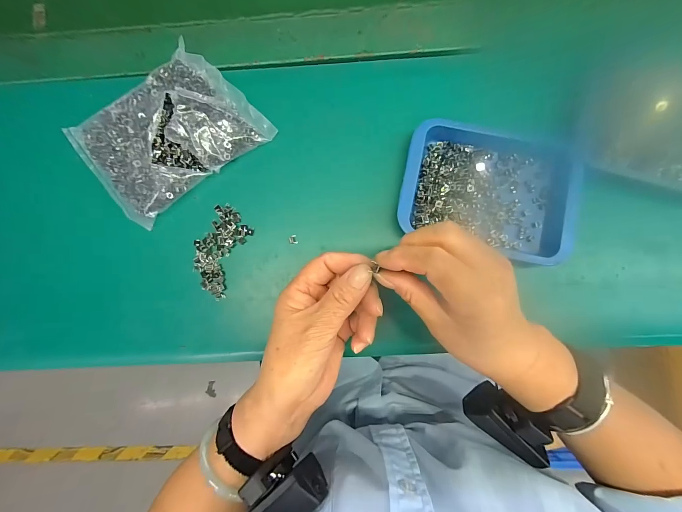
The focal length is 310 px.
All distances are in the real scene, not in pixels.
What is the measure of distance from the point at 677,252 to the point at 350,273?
1.063 ft

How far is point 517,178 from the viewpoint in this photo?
0.303m

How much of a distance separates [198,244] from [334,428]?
225mm

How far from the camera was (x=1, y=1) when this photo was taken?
0.434 m

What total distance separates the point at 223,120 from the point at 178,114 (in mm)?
39

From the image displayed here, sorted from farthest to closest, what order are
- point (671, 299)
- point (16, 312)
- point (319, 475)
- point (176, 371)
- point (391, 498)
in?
point (176, 371), point (16, 312), point (671, 299), point (319, 475), point (391, 498)

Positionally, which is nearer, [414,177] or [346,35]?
[414,177]

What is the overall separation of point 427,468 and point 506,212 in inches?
9.10

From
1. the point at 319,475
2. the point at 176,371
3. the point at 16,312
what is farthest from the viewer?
the point at 176,371

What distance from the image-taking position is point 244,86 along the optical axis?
0.314 metres

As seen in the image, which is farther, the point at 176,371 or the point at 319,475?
the point at 176,371

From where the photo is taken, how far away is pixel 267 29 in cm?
32.9

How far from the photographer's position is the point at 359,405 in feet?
1.206

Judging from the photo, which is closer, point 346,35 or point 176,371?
point 346,35

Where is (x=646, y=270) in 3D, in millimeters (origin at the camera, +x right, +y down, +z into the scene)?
(291, 14, 295)

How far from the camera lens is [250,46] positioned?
0.330m

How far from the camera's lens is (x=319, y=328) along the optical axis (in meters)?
0.208

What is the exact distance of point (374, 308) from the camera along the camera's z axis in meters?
0.225

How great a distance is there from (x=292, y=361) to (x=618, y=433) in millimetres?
246

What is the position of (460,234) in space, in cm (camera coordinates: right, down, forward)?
(7.3, -1.3, 18.8)

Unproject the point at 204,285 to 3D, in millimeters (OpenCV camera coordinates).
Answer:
(-135, 29, 305)

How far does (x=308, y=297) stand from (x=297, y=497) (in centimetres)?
13.4

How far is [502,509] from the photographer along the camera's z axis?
0.197 m
